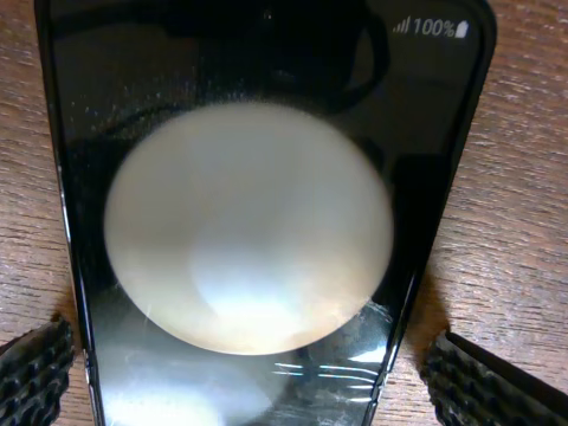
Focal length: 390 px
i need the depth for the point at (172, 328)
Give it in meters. Estimated at 0.08 meters.
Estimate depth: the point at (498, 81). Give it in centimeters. It's 7 centimeters away.
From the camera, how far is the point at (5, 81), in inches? Roughly 3 inches from the viewpoint.
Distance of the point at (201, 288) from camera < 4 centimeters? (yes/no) No.
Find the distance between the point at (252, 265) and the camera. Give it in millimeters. 77 millimeters, roughly.
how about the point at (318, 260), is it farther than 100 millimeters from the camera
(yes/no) No.
